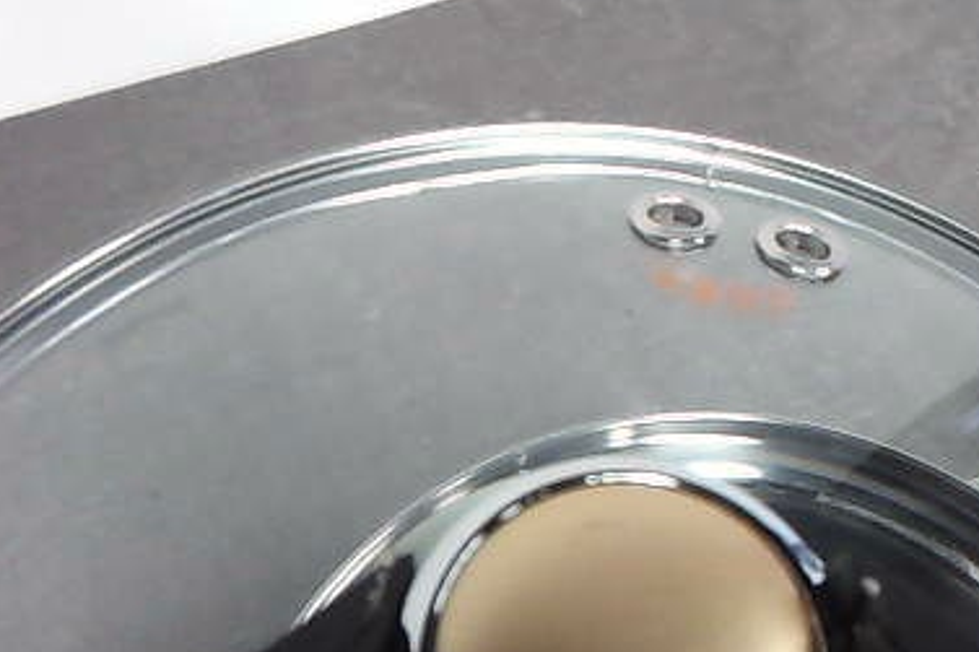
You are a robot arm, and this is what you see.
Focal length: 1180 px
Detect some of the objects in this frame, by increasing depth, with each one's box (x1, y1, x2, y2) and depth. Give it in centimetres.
metal washer: [753, 218, 849, 283]; 19.4 cm
metal washer: [628, 192, 722, 252]; 19.5 cm

